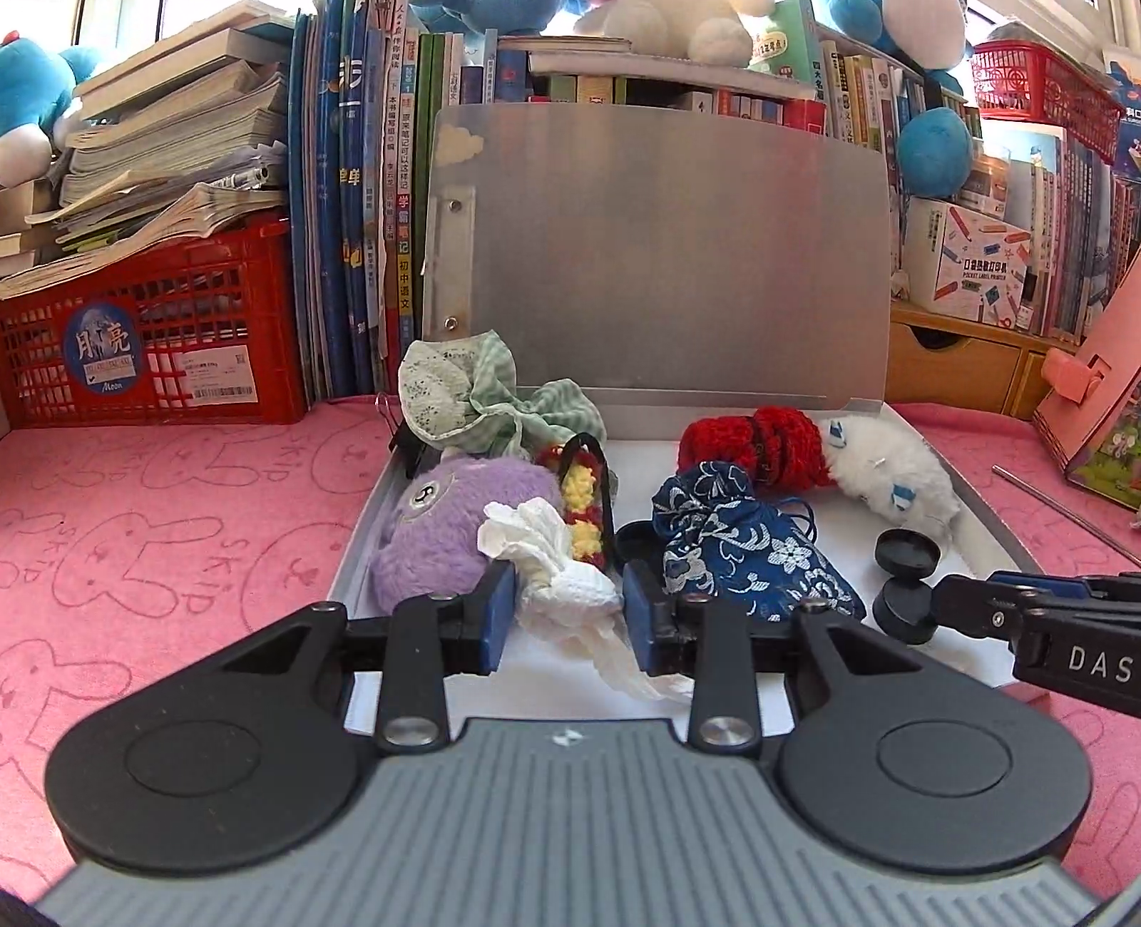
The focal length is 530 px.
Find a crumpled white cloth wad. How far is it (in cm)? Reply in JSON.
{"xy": [550, 562], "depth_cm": 14.7}
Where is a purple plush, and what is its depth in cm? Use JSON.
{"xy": [442, 527], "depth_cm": 18.4}
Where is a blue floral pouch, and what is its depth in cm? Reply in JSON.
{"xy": [734, 550], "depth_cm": 18.5}
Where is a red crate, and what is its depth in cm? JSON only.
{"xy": [149, 336], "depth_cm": 29.4}
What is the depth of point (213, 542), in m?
0.22
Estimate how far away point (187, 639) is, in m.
0.17
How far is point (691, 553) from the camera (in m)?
0.19
